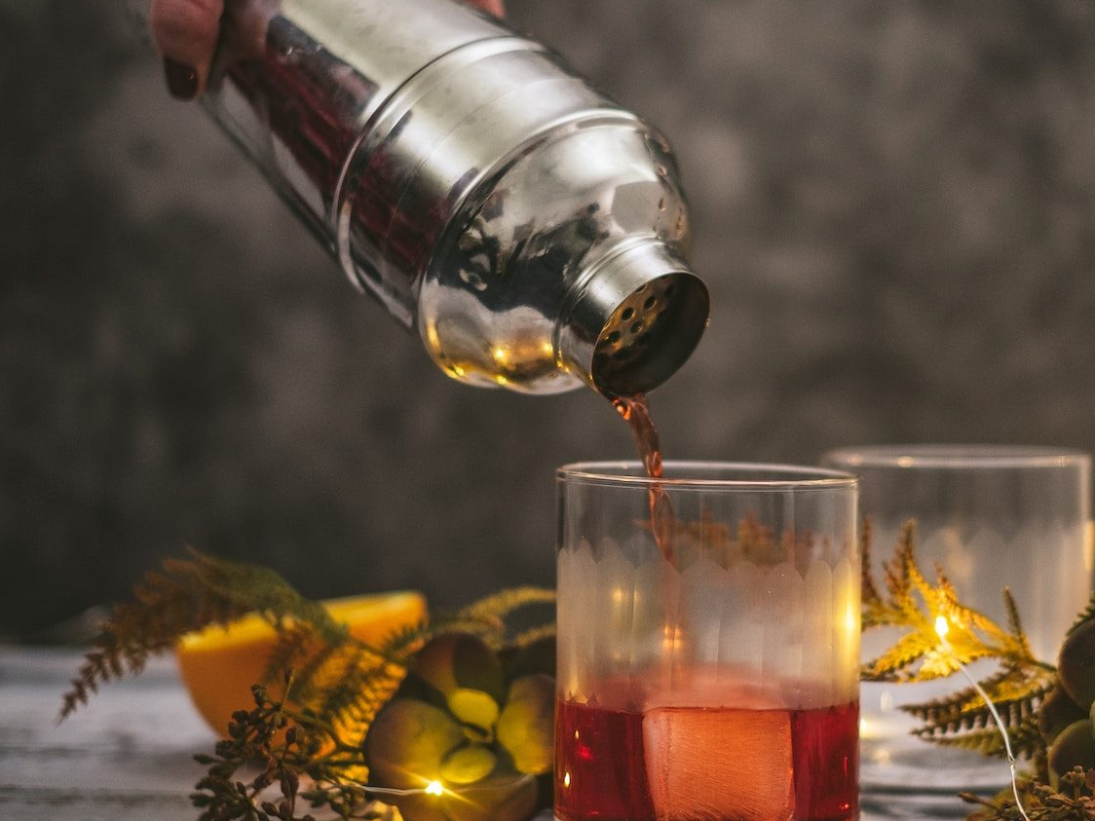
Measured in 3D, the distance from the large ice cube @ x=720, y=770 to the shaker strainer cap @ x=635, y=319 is 13.4 centimeters.
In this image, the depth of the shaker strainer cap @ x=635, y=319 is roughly 61.0 centimeters.
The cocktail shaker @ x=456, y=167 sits 60.0 centimeters from the camera.
